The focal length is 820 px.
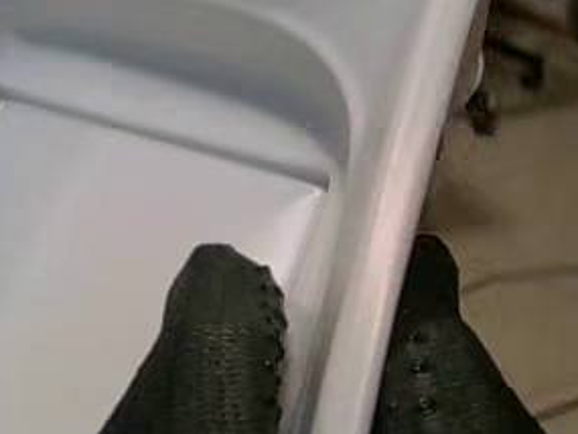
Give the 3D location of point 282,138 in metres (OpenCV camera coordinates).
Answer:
(-0.001, -0.012, 0.131)

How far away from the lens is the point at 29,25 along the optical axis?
0.140m

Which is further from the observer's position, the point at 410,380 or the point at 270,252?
the point at 270,252

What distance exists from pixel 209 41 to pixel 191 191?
0.024 metres

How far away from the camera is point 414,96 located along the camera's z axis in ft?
0.297

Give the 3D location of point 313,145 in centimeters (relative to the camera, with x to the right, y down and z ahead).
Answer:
(0.4, -1.1, 12.8)

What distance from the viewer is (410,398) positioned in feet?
0.222

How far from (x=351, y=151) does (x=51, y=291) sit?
0.053 m

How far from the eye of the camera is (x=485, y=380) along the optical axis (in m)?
0.069

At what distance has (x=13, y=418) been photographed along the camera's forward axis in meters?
0.121

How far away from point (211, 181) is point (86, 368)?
0.035 meters

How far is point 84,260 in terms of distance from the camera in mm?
130

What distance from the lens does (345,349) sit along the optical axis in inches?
2.81

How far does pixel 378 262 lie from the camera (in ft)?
0.249

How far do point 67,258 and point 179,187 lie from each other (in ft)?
0.070

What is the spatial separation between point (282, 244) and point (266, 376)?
0.180ft

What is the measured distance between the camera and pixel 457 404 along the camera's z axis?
66mm

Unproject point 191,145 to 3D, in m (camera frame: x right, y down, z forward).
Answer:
(-0.016, -0.012, 0.134)
